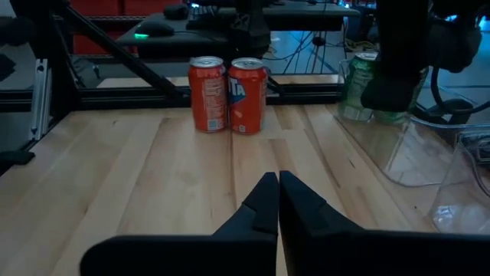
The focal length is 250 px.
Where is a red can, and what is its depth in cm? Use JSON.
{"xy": [247, 73], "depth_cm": 38.9}
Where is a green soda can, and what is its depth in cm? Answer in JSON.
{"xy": [383, 119], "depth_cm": 48.5}
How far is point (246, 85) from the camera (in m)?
0.397
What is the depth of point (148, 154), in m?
0.400
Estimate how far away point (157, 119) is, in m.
0.493
